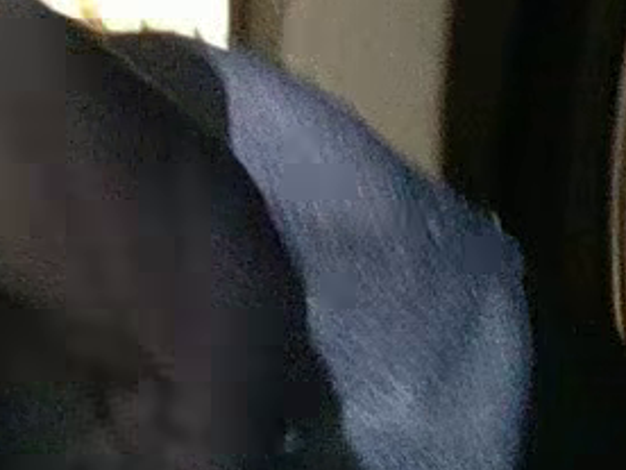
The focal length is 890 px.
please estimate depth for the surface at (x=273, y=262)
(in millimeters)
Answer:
95 millimeters
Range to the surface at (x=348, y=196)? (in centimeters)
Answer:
9.5 centimeters
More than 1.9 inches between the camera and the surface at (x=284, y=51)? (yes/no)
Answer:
yes
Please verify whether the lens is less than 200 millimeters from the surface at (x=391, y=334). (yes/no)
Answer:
yes
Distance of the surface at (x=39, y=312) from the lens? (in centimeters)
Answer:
9.9 centimeters
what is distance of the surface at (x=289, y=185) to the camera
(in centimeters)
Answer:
9.5 centimeters
